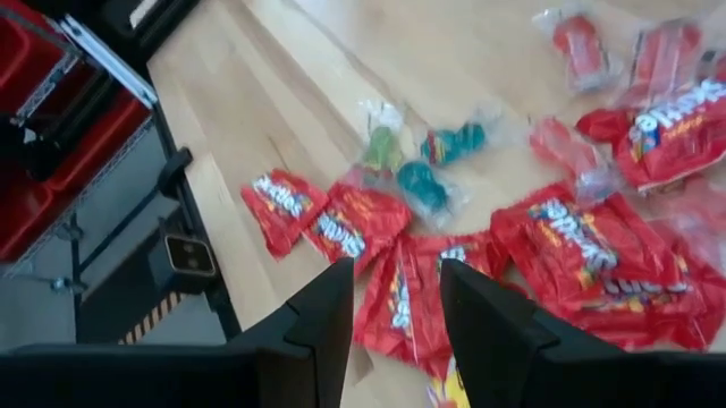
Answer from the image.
| forward fingertip travel left to the shiny red candy packet at pixel column 286, row 202 (centimetres) | 20.1 |
| sideways alignment to the shiny red candy packet at pixel column 286, row 202 (centimetres) | 7.7 to the left |
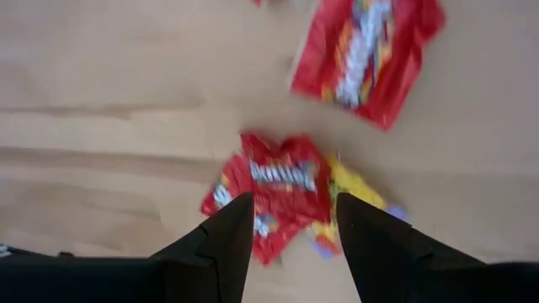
| forward fingertip travel left to the shiny red candy packet at pixel column 367, row 64 (centimetres) | 6.8 |
| sideways alignment to the shiny red candy packet at pixel column 367, row 64 (centimetres) | 4.5 to the right |
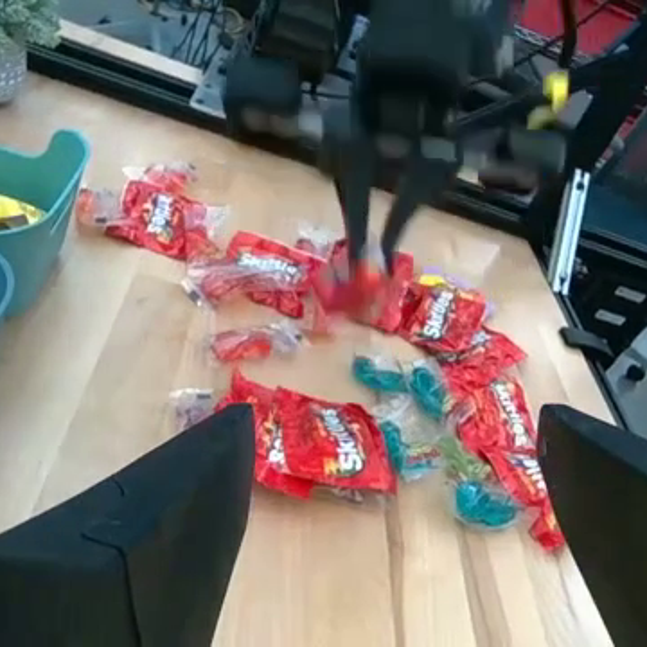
| forward fingertip travel left to the red candy at pixel column 335, row 443 (centimetres) | 21.2 |
| sideways alignment to the red candy at pixel column 335, row 443 (centimetres) | 1.8 to the left |
